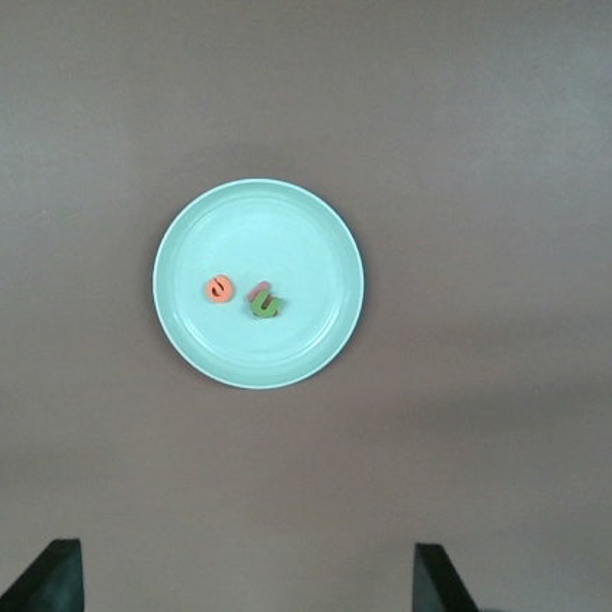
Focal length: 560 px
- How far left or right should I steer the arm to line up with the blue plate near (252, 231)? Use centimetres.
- 2.1 centimetres left
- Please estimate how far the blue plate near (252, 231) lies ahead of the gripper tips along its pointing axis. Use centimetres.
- 39.0 centimetres
